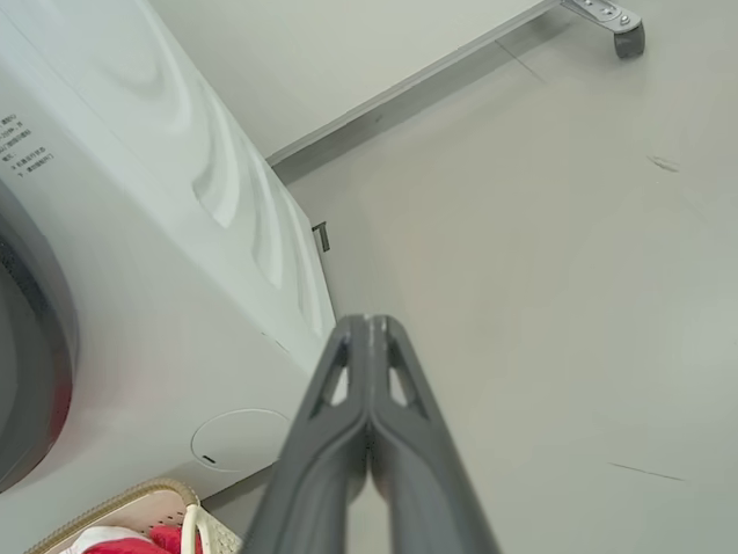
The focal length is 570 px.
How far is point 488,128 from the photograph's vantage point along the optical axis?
0.903m

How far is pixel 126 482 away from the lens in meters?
0.567

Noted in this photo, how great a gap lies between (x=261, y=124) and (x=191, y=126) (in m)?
0.405

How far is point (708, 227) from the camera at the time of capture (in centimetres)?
60.0

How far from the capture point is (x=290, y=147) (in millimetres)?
1012

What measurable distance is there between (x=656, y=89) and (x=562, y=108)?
0.408 feet

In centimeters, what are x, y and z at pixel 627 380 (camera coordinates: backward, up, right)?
(-52.5, -9.4, 23.2)

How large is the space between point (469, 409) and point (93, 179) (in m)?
0.404

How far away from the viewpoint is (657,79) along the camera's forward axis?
0.794 meters

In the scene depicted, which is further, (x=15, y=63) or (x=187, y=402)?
(x=187, y=402)

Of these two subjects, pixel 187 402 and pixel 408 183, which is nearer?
pixel 187 402

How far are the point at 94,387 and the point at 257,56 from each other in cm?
61.1

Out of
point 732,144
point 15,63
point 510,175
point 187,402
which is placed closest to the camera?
point 15,63

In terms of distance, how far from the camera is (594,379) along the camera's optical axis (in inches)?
21.27

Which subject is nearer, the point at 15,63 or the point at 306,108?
the point at 15,63

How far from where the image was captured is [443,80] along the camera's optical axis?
1.074 meters

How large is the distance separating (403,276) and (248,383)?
30.1 cm

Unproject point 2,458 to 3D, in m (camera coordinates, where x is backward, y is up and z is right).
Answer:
(-0.459, -0.151, -0.306)

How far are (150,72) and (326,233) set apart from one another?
0.419m

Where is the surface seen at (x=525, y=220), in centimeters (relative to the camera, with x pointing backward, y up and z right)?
(-72.6, 7.0, 19.4)

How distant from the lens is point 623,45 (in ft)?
2.758

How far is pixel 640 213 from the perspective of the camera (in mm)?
652

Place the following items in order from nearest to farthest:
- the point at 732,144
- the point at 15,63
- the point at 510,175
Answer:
the point at 15,63 < the point at 732,144 < the point at 510,175
